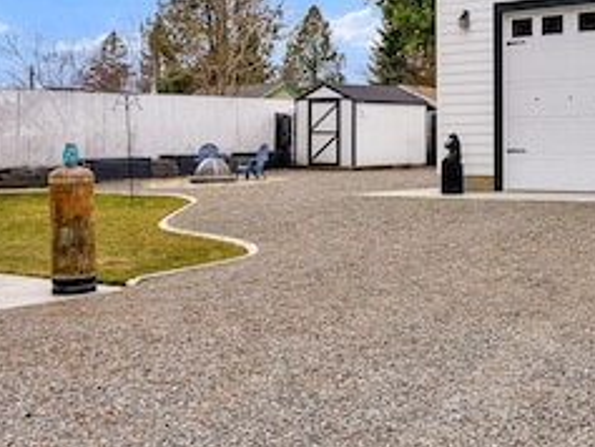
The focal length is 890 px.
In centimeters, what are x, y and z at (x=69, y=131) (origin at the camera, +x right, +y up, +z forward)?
(-488, 204, 2012)

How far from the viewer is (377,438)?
327 cm

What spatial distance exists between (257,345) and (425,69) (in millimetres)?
39134

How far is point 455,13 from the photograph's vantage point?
13.1 meters

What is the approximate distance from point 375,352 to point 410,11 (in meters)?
17.0

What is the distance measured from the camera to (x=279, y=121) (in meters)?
24.8

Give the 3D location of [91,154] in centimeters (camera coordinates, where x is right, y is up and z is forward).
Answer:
(-452, 159, 2069)

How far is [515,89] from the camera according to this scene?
1243 centimetres

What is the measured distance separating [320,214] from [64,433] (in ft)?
24.1

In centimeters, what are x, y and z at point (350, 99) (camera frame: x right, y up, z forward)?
(142, 331, 2347)

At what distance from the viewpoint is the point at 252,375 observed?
13.8 feet

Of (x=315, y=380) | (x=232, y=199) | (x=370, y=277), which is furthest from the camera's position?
(x=232, y=199)

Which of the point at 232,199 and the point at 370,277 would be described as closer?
the point at 370,277

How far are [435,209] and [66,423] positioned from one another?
754 cm

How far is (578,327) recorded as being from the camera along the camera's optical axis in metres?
4.79

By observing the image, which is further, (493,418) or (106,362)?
(106,362)

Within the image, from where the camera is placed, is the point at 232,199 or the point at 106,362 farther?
the point at 232,199

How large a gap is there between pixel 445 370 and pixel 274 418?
93 cm

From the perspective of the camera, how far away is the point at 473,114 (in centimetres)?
1290

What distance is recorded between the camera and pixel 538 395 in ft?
12.0

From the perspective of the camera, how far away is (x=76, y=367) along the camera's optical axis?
452 cm

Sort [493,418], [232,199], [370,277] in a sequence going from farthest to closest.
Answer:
[232,199] > [370,277] > [493,418]

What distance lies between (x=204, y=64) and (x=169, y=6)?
4991 millimetres
